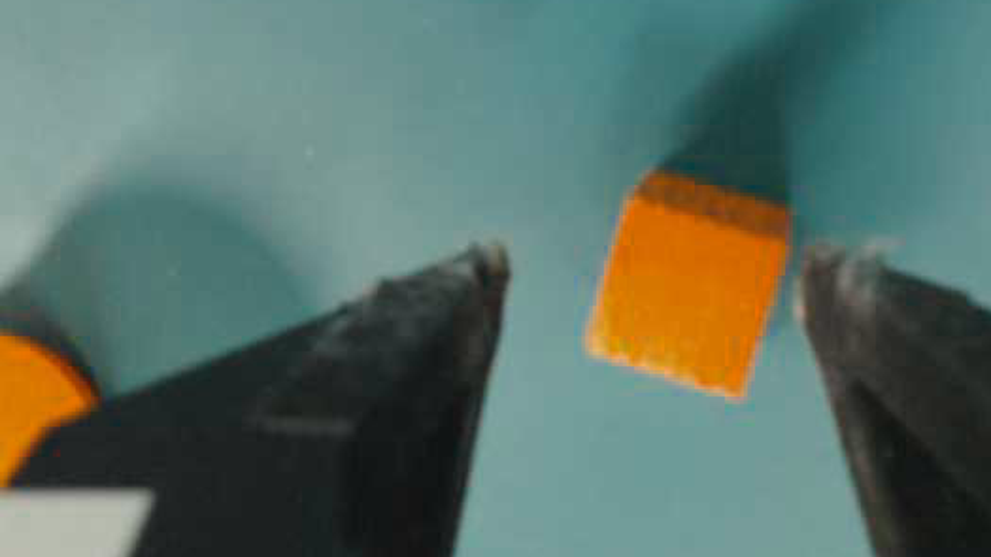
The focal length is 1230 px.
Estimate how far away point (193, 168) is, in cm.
19.3
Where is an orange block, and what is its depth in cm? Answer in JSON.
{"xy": [652, 318], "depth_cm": 15.6}
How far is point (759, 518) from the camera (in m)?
0.190
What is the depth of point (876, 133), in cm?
17.0
